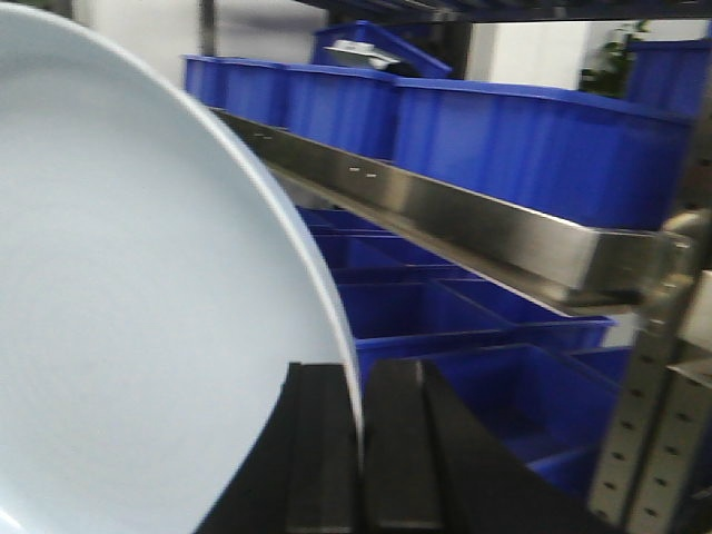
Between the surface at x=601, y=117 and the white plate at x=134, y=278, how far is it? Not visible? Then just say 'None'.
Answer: roughly 700 millimeters
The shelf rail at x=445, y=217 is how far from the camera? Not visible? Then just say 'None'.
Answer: roughly 768 millimeters
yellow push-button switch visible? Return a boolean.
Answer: false
